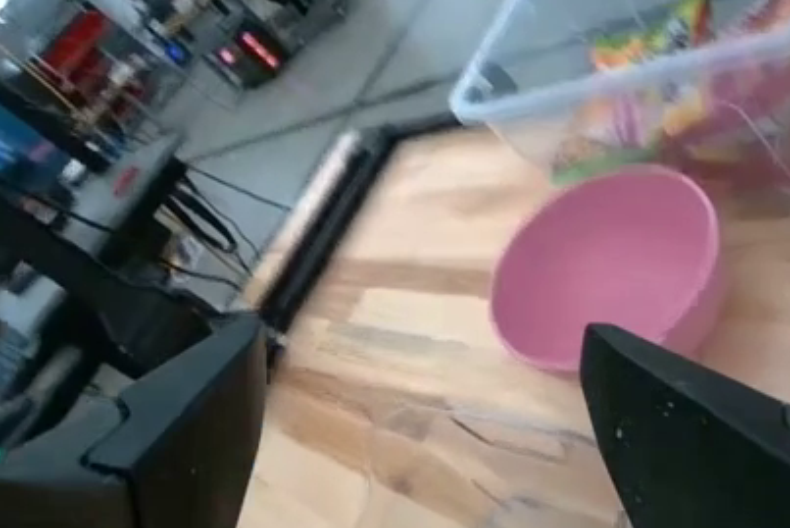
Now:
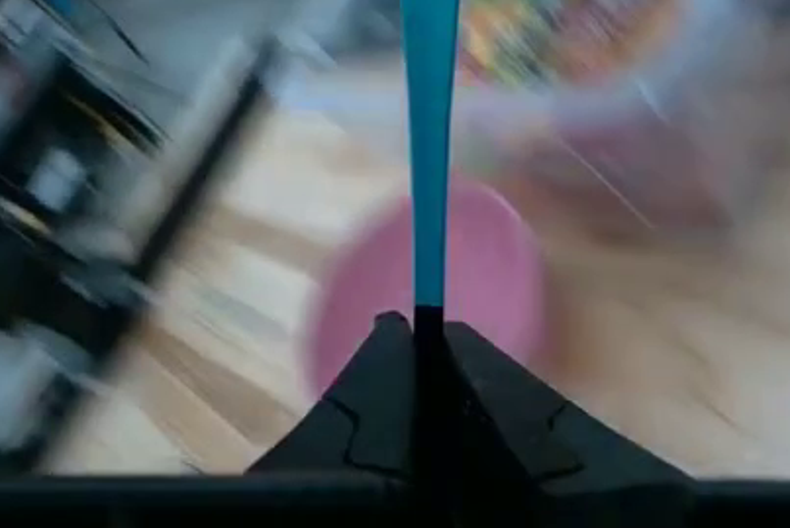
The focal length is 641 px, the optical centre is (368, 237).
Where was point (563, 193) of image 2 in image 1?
[714, 175]
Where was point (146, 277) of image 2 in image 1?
[280, 327]
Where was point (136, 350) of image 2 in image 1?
[276, 387]
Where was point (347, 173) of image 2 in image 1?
[479, 212]
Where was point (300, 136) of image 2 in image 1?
[424, 193]
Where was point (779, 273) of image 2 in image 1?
out of view
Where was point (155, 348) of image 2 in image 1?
[296, 382]
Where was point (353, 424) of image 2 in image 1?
on the gripper
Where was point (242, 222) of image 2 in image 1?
[373, 269]
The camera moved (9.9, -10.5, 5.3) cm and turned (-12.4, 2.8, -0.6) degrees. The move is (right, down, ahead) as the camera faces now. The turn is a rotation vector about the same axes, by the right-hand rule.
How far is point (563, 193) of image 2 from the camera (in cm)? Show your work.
Same point in image 1: (714, 175)
Lens distortion: small
Without the rotation = (714, 175) rotated by (12.4, -2.8, 0.6) degrees = (690, 37)
Disparity in y = 37 - 193 = -156 px
Pixels from centre = 37 - 237 = -200 px
Depth = (focal length · move down - pixels from centre · move ahead) / disparity = (641 · (-10.5) - (-200) · 5.3) / (-156) = (-6730.5 - (-1060)) / (-156) = -5670.5 / (-156) = 36.3 cm
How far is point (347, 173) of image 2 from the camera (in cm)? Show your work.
Same point in image 1: (479, 212)
Lens distortion: small
Without the rotation = (479, 212) rotated by (12.4, -2.8, 0.6) degrees = (451, 71)
Disparity in x = 451 - 347 = 104 px
Pixels from centre = 451 - 368 = 83 px
Depth = (focal length · move right - pixels from centre · move ahead) / disparity = (641 · 9.9 - 83 · 5.3) / 104 = (6345.9 - 439.9) / 104 = 5906 / 104 = 56.8 cm
